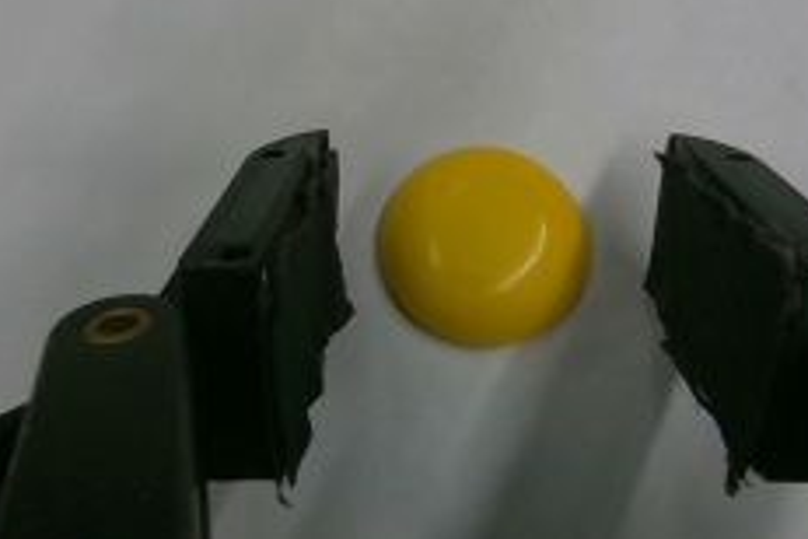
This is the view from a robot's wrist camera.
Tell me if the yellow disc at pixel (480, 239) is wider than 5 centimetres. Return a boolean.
false
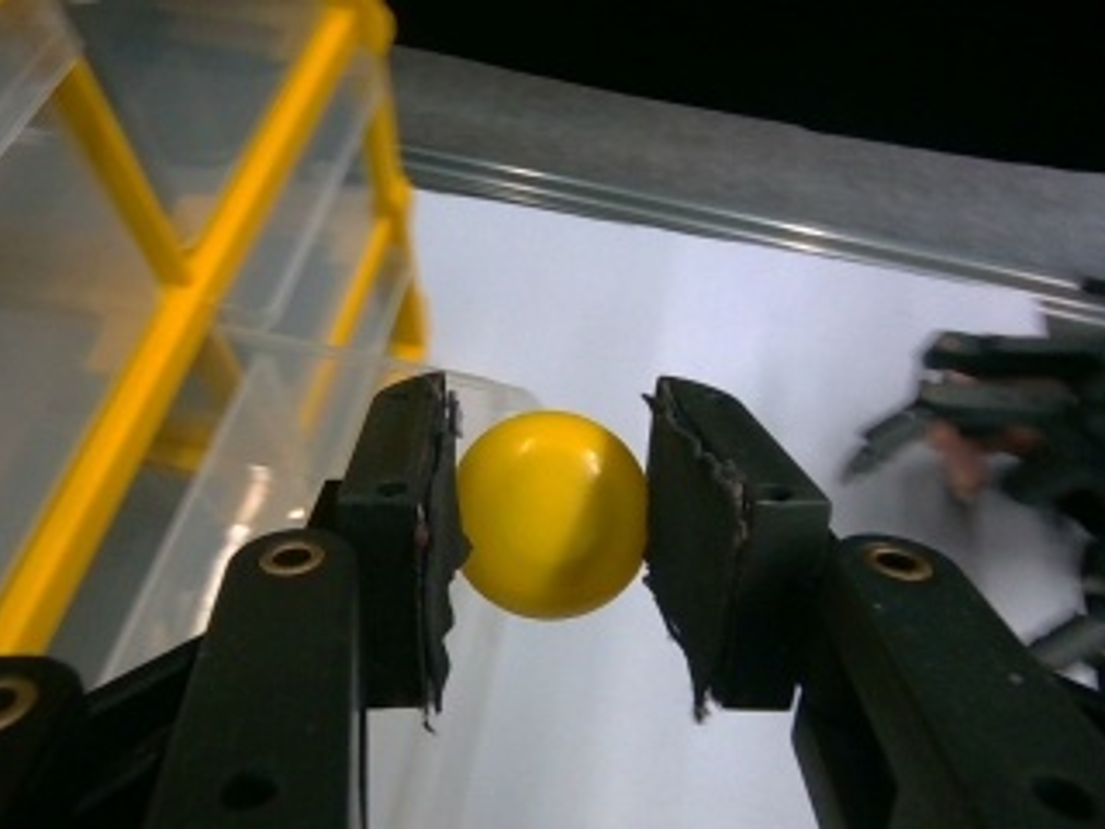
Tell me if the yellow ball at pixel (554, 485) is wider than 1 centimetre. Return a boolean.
true
